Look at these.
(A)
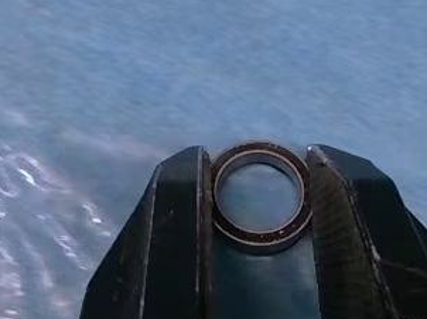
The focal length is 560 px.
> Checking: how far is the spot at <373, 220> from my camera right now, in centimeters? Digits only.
7.4
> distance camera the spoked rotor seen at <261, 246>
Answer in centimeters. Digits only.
10.2
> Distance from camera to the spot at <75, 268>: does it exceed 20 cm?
Nope.
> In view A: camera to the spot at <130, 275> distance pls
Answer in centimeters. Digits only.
7.1
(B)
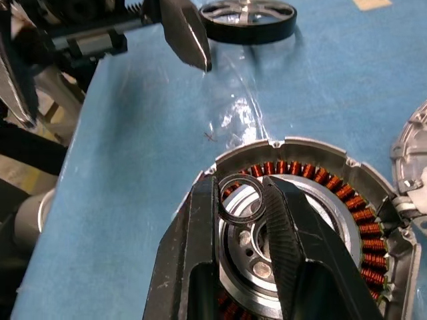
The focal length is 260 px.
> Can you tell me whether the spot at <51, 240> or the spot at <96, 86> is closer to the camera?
spot at <51, 240>
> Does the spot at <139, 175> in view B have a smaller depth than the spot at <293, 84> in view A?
Nope.
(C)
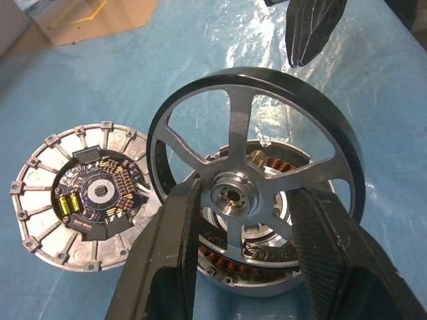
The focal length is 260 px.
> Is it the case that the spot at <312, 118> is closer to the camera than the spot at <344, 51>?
Yep.
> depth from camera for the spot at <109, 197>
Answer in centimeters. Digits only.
16.1
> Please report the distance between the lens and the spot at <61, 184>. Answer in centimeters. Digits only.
15.9
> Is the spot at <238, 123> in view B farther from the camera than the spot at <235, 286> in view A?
Yep.
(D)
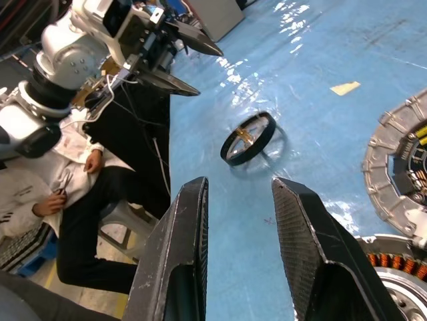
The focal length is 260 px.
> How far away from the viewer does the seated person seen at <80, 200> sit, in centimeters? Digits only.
117.2
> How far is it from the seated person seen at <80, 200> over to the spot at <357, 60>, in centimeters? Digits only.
117.7
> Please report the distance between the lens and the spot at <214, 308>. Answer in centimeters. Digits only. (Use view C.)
15.8
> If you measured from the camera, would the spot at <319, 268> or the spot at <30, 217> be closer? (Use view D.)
spot at <319, 268>
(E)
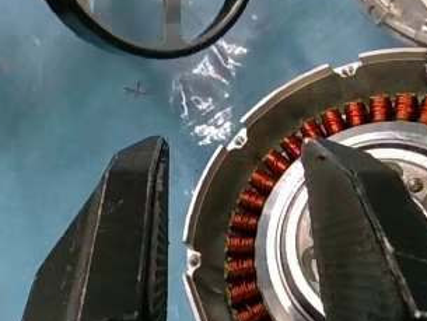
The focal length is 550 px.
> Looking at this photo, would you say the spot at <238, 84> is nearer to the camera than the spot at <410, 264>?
Nope.
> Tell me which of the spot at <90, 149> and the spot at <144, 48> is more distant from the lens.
spot at <90, 149>
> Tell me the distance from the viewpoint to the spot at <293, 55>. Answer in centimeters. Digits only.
20.5
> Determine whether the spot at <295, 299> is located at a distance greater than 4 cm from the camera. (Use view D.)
Yep.
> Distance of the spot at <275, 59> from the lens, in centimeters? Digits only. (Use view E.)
20.8
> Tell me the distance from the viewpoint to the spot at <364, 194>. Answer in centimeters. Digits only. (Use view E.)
7.7
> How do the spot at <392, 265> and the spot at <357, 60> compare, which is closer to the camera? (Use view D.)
spot at <392, 265>
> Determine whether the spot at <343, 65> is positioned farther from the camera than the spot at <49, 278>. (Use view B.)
Yep.
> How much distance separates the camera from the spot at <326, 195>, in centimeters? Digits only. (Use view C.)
7.9
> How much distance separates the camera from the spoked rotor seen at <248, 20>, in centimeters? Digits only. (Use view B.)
20.9
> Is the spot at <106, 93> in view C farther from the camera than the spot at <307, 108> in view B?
Yep.
